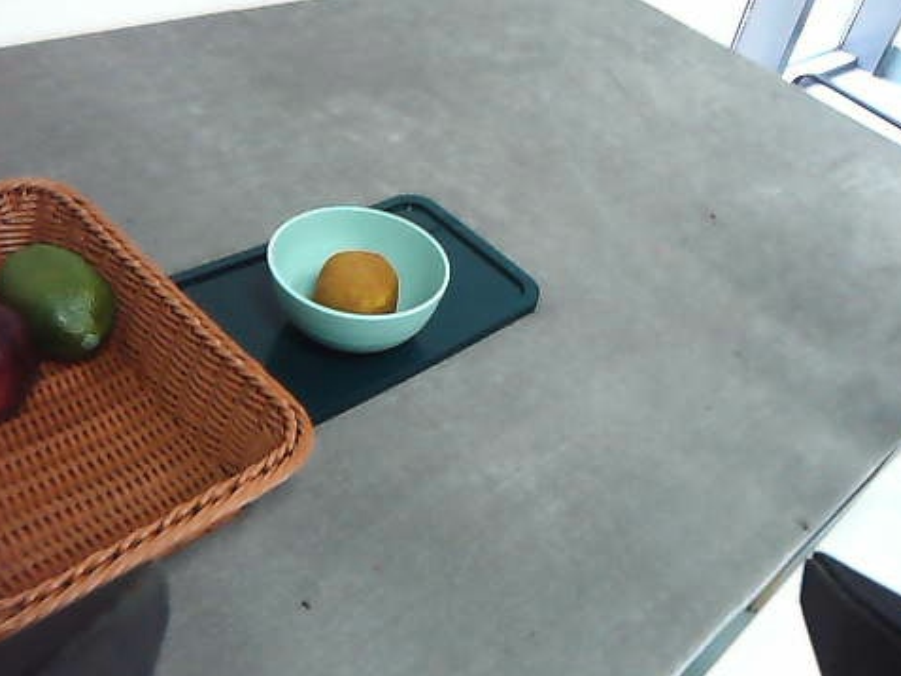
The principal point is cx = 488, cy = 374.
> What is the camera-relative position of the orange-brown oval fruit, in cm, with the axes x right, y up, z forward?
(-8.7, 6.3, 56.6)
